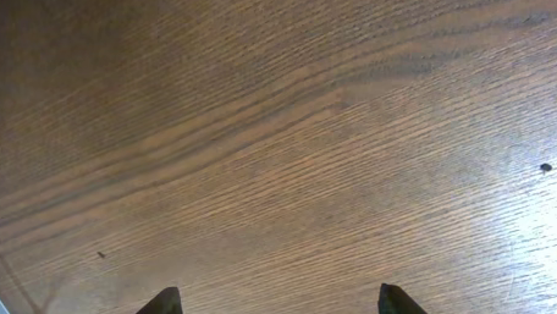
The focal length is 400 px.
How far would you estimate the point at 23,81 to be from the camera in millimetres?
227

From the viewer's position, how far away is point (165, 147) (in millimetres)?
225

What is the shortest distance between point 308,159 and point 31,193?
0.177 metres

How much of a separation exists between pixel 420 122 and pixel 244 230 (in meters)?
0.113

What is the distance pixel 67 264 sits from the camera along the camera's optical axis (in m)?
0.256

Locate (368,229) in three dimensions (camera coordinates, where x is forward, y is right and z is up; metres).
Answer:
(0.220, 0.050, -0.040)

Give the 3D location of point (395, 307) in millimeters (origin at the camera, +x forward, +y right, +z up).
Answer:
(81, 24, -31)

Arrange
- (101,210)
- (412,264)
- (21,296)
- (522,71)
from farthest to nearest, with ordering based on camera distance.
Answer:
(21,296)
(101,210)
(412,264)
(522,71)

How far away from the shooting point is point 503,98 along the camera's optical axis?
0.632 ft

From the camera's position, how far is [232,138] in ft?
0.714

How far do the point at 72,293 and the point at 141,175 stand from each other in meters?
0.104

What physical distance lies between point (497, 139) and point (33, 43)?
25.4 cm

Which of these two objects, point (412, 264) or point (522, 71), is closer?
point (522, 71)

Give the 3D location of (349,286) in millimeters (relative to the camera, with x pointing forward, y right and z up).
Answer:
(230, 42, -75)

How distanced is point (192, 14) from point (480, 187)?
0.569ft

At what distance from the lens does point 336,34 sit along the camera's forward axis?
0.197 metres

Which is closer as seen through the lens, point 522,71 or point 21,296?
point 522,71

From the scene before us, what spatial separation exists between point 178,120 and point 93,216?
8.7cm

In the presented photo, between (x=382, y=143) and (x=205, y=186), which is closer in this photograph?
(x=382, y=143)

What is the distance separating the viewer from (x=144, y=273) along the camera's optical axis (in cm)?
24.9

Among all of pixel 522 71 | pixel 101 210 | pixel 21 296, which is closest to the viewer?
pixel 522 71

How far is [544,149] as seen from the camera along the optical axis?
0.196 m

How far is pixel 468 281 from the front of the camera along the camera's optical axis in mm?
219
